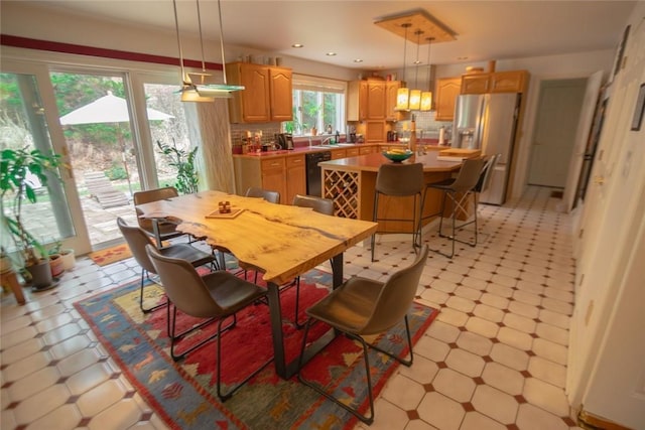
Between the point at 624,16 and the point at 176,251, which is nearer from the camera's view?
the point at 176,251

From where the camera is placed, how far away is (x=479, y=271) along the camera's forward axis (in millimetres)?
3053

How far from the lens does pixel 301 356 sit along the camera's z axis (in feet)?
6.03

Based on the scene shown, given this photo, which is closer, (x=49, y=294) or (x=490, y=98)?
(x=49, y=294)

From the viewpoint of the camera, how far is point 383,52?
16.4 feet

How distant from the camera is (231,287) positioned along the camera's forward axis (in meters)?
1.92

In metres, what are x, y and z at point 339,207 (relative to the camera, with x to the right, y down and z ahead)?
(0.20, -0.09, 3.83)

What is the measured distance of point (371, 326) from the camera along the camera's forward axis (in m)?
1.42

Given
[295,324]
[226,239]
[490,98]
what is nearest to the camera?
[226,239]

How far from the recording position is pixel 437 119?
6227mm

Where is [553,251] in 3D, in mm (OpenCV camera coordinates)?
(2590, 406, 3506)

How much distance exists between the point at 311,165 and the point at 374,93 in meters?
2.51

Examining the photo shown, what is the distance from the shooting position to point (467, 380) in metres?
1.79

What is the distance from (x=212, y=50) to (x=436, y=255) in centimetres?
390

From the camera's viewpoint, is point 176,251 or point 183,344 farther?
point 176,251

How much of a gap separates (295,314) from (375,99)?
17.9 ft

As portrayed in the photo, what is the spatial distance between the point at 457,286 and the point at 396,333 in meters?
0.94

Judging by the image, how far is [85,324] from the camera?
7.68 feet

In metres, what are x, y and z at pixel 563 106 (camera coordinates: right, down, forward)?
(4.67, -2.11, 6.06)

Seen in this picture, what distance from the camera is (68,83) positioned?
10.6 ft

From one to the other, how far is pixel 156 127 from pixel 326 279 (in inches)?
115

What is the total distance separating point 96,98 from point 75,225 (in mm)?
1412

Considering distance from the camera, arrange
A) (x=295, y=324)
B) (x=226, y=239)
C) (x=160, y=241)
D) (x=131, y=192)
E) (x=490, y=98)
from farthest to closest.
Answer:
(x=490, y=98) > (x=131, y=192) > (x=160, y=241) > (x=295, y=324) > (x=226, y=239)
